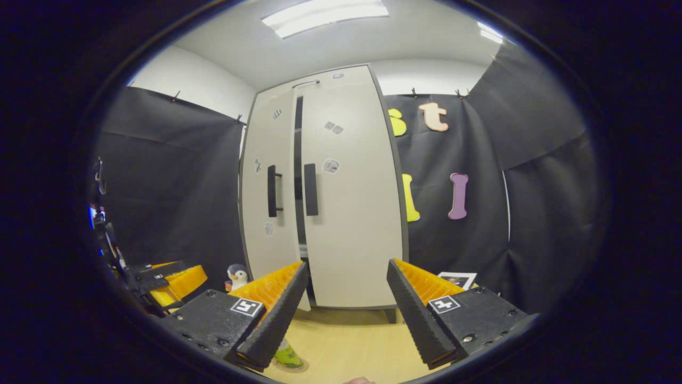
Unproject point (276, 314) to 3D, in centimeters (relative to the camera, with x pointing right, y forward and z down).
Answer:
(-3.7, 6.9, 7.6)

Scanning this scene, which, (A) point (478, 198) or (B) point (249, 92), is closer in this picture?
(A) point (478, 198)

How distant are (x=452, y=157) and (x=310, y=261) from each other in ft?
3.107

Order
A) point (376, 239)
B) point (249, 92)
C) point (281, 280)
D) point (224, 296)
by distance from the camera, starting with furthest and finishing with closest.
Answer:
point (249, 92) → point (376, 239) → point (281, 280) → point (224, 296)

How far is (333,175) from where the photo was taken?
44.3cm

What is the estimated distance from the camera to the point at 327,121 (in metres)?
0.467

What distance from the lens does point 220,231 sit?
872 millimetres

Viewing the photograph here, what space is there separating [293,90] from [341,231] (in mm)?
586

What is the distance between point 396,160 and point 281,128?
0.375 meters

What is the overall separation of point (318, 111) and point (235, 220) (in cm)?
95.1

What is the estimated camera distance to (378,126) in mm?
439

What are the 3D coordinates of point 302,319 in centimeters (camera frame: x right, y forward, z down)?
(-15.7, 50.4, 56.4)

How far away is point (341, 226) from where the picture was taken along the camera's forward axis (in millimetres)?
431

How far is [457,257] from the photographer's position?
779 millimetres

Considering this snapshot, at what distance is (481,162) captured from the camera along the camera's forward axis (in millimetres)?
761

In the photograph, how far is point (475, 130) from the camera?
2.539ft

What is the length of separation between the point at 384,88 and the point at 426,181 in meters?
0.854

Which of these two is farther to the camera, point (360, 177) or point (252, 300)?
point (360, 177)

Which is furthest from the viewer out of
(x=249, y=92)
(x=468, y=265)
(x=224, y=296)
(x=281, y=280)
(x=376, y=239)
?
(x=249, y=92)

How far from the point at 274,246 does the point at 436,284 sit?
1.500 ft

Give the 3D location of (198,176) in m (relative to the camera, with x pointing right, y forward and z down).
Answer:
(-0.894, 0.777, -0.141)

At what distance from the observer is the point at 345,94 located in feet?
1.540
